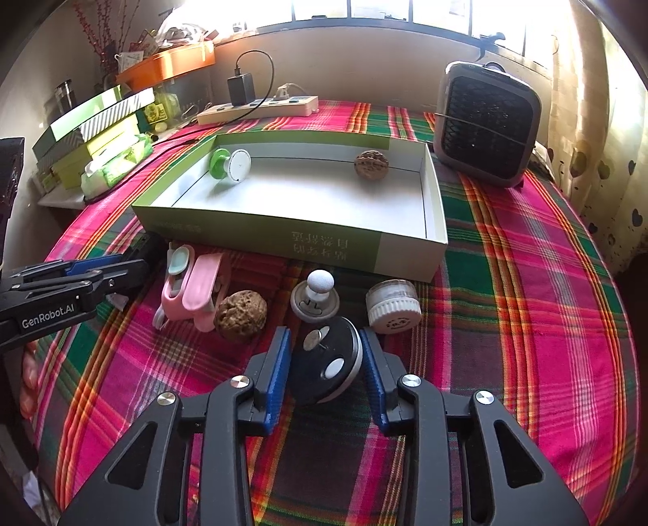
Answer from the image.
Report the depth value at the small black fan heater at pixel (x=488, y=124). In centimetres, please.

17.9 centimetres

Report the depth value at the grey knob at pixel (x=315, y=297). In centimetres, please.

12.1 centimetres

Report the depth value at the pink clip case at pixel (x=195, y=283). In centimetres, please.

12.6 centimetres

